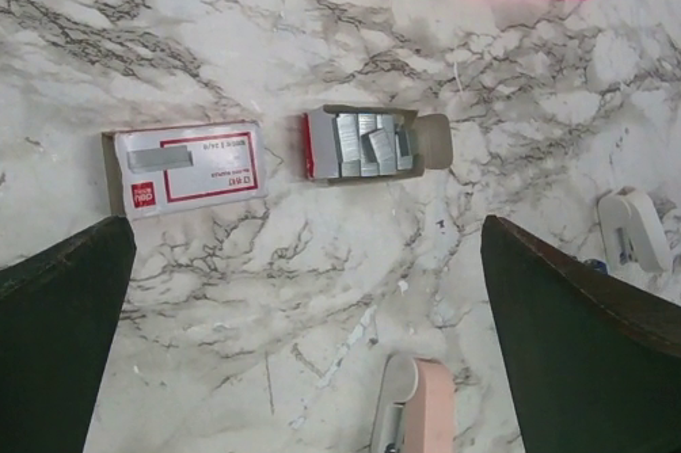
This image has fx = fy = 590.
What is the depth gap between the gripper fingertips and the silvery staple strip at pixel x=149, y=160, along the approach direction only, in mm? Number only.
77
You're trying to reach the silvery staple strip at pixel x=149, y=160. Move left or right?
left
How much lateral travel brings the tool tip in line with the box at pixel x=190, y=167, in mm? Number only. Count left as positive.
55
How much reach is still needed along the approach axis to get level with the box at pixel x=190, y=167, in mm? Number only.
81
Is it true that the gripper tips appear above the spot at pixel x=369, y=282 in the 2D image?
yes
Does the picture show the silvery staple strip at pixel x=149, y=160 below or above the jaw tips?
above
